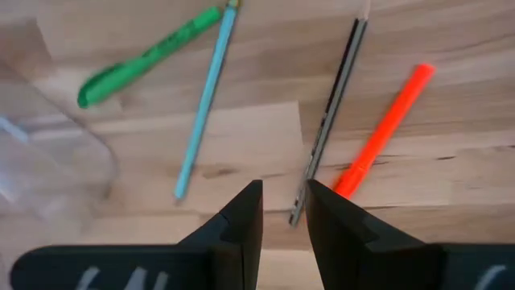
Query: If the robot picked up the dark pen located at <330, 121>, which horizontal direction would it need to carry it to reach the green pen located at <149, 55>?
Result: left
Query: Is it more than 250 millimeters in a straight line from the gripper's fingertips to the teal-blue pencil located at <204, 101>?
Result: nope
Query: The red-orange pen located at <382, 132> to the right of fingertips?
Result: yep
Query: do the fingertips overshoot the dark pen located at <330, 121> when the gripper goes 40 millimeters forward?
Result: nope
Query: With the green pen located at <149, 55> as the fixed target, is the teal-blue pencil located at <204, 101> moved down or up in the image?
Result: up
